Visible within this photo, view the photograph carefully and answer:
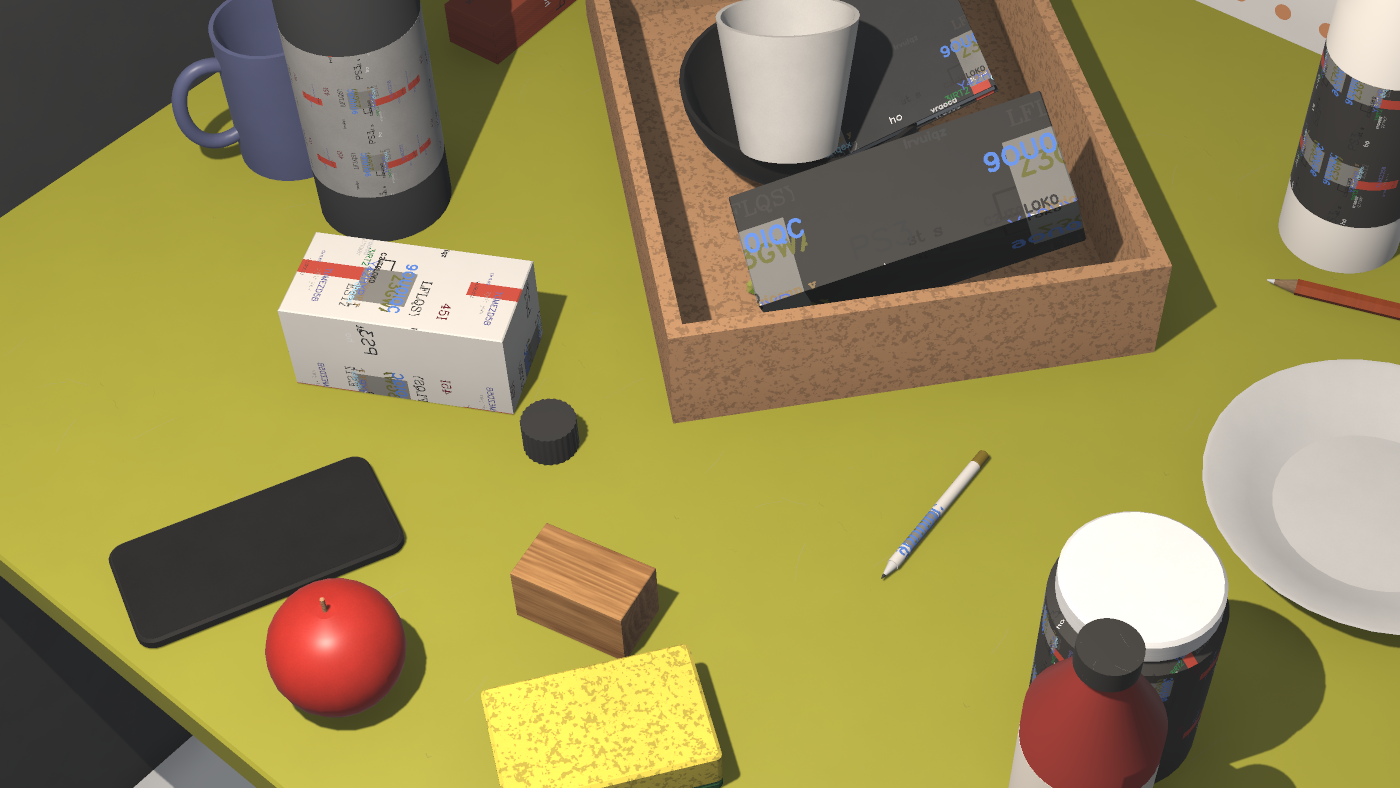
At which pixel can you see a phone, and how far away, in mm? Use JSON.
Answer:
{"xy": [254, 551], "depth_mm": 1131}

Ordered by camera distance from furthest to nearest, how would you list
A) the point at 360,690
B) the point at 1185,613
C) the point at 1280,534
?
the point at 1280,534 → the point at 360,690 → the point at 1185,613

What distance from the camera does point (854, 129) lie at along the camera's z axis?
4.194 feet

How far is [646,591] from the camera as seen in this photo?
1.076 metres

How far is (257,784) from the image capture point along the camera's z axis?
3.495 feet

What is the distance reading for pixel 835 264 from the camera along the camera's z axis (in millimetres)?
1166

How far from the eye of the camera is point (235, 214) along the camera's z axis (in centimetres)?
132.8

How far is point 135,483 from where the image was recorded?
1.178 metres

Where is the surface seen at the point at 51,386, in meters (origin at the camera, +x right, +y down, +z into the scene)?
(-0.402, -0.005, 1.231)

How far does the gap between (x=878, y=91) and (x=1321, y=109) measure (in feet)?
0.897

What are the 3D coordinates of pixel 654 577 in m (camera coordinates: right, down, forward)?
(-0.025, 0.100, 1.080)

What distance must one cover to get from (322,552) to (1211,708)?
1.634 feet

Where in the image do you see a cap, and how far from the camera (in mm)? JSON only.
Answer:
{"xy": [549, 431], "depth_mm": 1166}

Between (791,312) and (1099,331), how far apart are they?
19.5 cm

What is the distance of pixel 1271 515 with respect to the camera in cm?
113.1

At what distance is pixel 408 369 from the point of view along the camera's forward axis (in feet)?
3.912

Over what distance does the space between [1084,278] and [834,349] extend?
0.152 m

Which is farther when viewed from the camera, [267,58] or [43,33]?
[43,33]

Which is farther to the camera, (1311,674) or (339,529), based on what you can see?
(339,529)
